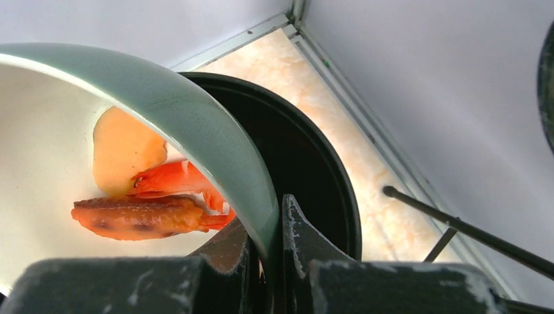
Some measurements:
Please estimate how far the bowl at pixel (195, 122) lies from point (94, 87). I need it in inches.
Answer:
About 1.1 inches, straight-line.
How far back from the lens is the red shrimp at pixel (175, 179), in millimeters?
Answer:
Depth: 154 millimeters.
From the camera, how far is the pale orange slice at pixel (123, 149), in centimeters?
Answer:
15.4 centimeters or so.
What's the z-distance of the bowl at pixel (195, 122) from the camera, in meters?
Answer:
Somewhere near 0.091 meters.
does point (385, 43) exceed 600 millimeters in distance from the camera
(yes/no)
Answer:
no
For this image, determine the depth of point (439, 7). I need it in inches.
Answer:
14.1 inches, roughly.
